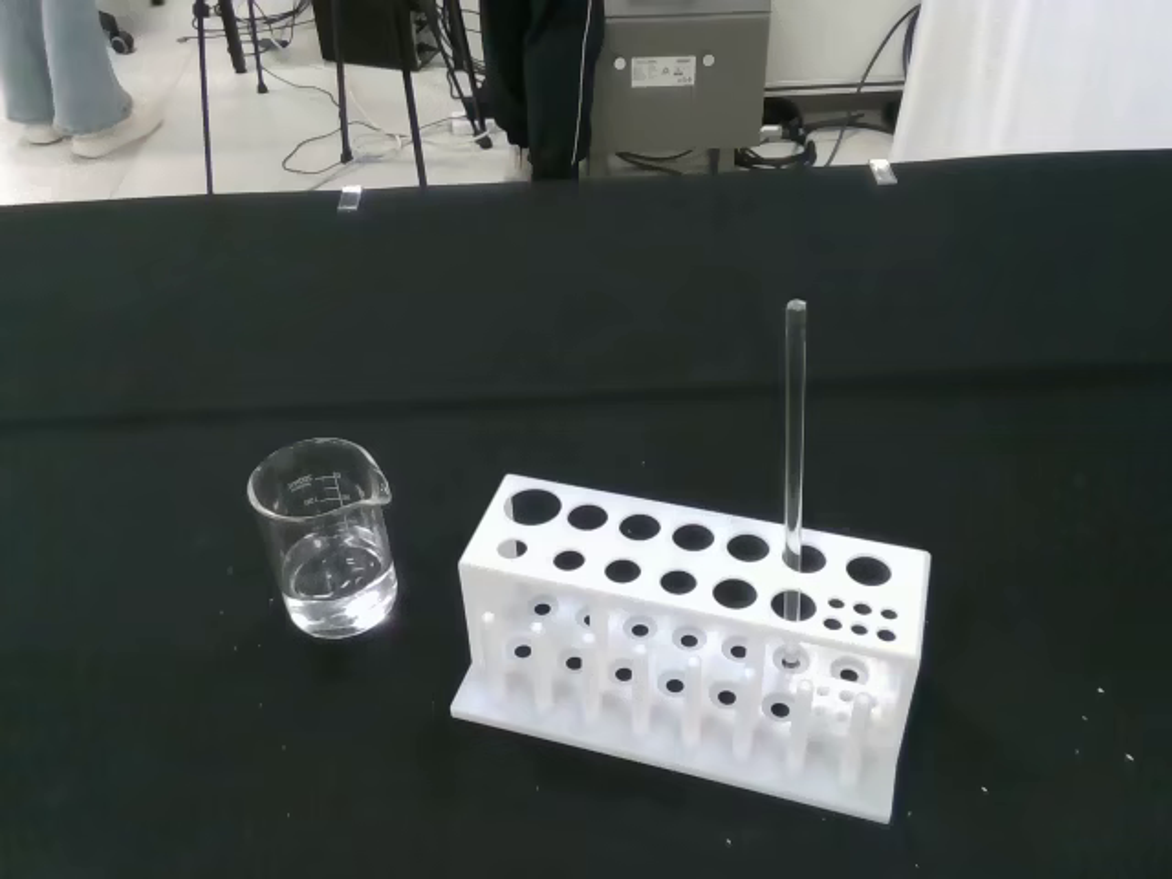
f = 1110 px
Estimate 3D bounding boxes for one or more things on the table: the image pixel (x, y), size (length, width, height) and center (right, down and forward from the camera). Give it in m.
white test tube rack: [667, 636], [0.225, 0.097, 0.090], [0.051, 0.104, 0.581] m
glass beaker: [319, 502], [0.073, 0.068, 0.096], [-0.145, 0.058, 0.638] m

